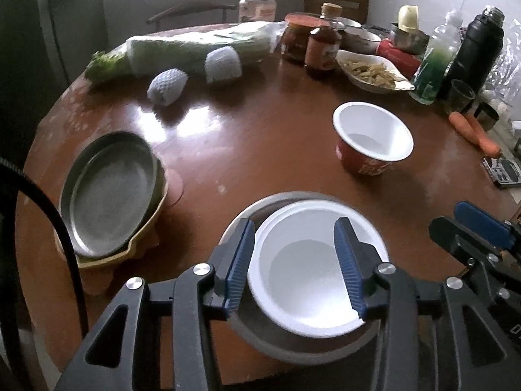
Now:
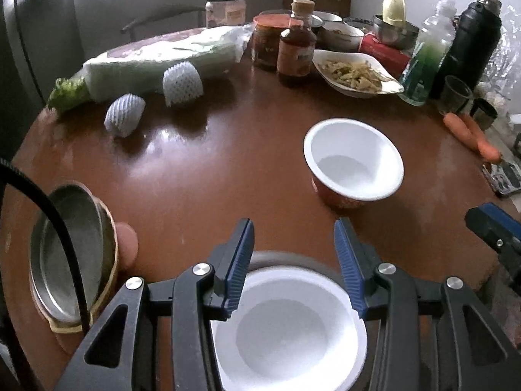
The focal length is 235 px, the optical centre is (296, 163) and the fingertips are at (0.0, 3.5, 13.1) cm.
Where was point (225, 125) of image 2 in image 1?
[259, 104]
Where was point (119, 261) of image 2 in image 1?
[165, 200]
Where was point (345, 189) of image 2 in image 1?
[368, 151]
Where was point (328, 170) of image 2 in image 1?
[353, 137]
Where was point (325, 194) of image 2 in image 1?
[348, 160]
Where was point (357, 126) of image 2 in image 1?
[375, 109]
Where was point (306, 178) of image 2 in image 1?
[330, 149]
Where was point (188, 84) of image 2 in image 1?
[231, 65]
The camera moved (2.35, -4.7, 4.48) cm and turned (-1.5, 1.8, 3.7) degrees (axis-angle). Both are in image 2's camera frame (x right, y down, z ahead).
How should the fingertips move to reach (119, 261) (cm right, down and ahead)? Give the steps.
Same point in image 1: (165, 200)
Lens distortion: too large to triangulate
Depth by eye ≈ 14.5 cm
Right of the camera ≈ -15.2 cm
Down from the camera ≈ 8.4 cm
Offset = (right, down, depth) − fingertips = (-15.2, 8.4, 14.5) − (0.0, 3.5, 13.1) = (-15.2, 4.9, 1.4) cm
Between the fingers? no
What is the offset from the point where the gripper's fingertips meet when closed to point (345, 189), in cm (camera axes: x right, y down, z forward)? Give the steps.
Same point in image 1: (368, 151)
Lens distortion: small
Without the rotation = (368, 151) rotated by (1.5, -1.8, -3.7) degrees = (359, 141)
Disparity in y = 141 − 189 = -48 px
Pixels from centre = 141 − 163 = -22 px
Depth = (focal length × move down − pixels from centre × move ahead) / disparity = (235 × (-4.7) − (-22) × 4.48) / (-48) = (-1104.5 − (-98.56)) / (-48) = -1005.94 / (-48) = 21.0 cm
Right of the camera = (x − centre x) × depth / focal length = (345 − 296) × 21.0 / 235 = 4.4 cm
Down from the camera = (y − centre y) × depth / focal length = (189 − 163) × 21.0 / 235 = 2.3 cm
Offset = (right, down, depth) − fingertips = (4.4, 2.3, 21.0) − (0.0, 3.5, 13.1) = (4.4, -1.2, 7.9) cm
Between the fingers? no
